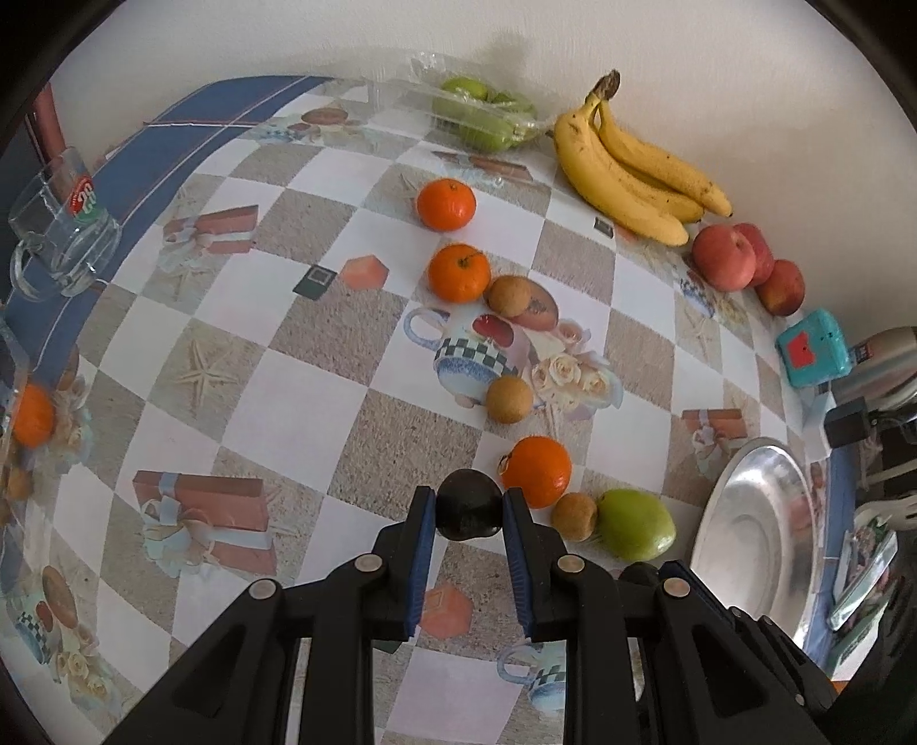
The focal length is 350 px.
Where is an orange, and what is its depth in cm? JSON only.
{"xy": [537, 470], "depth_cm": 16.0}
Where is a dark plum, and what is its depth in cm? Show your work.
Position in the image: (467, 505)
Edge pixels: (468, 539), (470, 468)
Size in pixels = √((470 − 468)² + (539 − 468)²) = 71 px
Actual size ≈ 2.6 cm
Depth = focal length × actual size ÷ size in pixels = 350 × 2.6 ÷ 71 = 12.8 cm
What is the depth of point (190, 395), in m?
0.16
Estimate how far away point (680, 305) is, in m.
0.26
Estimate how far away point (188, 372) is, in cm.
16.1
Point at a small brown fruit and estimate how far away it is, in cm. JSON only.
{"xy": [575, 516], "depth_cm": 16.9}
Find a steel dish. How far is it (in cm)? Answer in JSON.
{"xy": [751, 533], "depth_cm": 21.7}
